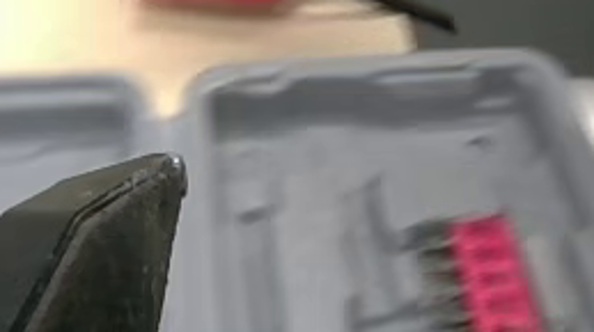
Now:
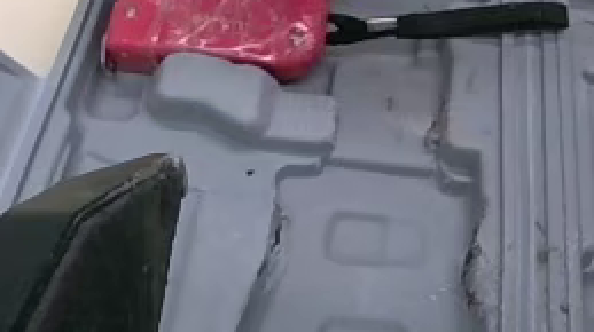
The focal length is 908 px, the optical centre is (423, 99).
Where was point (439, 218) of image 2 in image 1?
out of view
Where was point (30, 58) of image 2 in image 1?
out of view
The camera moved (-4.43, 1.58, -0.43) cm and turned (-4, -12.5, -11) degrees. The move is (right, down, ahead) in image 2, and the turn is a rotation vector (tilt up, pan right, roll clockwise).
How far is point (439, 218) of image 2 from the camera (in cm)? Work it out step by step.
Same point in image 1: out of view, so can't triangulate
Estimated depth ~ 22.9 cm
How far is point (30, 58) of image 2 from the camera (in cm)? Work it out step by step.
Same point in image 1: out of view, so can't triangulate
Estimated depth ~ 25.7 cm
